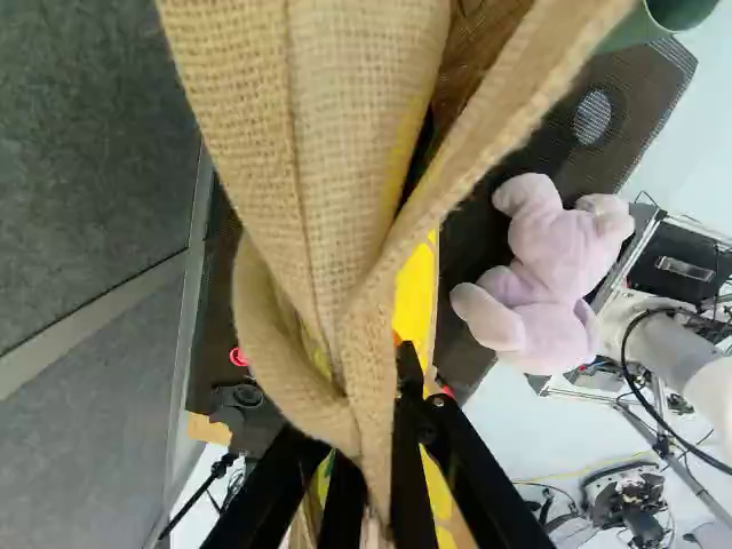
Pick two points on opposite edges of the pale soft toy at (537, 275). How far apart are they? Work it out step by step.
Actual size ≈ 23.3 cm
Edges: (511, 361), (560, 201)
Size in the image = √((560 - 511)² + (361 - 201)²) = 167 px
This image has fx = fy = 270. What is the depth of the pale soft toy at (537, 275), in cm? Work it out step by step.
Depth = focal length · actual size / size in the image = 270 · 23.3 / 167 = 37.7 cm
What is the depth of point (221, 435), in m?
0.672
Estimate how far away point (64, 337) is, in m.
0.256
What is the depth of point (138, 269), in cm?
33.9
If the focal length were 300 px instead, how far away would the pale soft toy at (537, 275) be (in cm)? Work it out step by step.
Depth = focal length · actual size / size in the image = 300 · 23.3 / 167 = 41.9 cm
